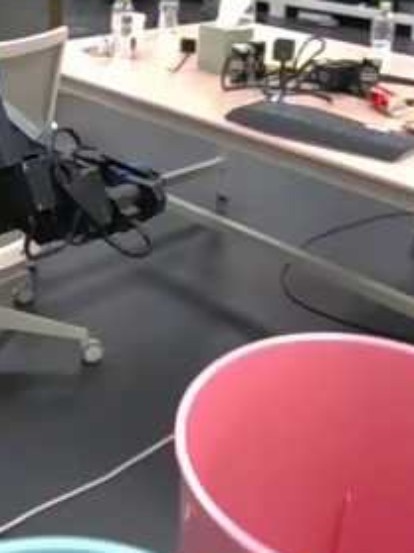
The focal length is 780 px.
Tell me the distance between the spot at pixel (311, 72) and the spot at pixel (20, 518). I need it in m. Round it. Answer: Estimated: 1.35 m.
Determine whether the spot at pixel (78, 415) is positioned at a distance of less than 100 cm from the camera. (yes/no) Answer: No.
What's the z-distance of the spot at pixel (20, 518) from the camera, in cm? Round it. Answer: Approximately 171 cm.
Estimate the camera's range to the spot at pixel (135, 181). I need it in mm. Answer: About 677 mm.
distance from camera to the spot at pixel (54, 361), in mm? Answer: 2234 mm or so.
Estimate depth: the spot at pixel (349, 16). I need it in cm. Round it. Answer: The depth is 707 cm.
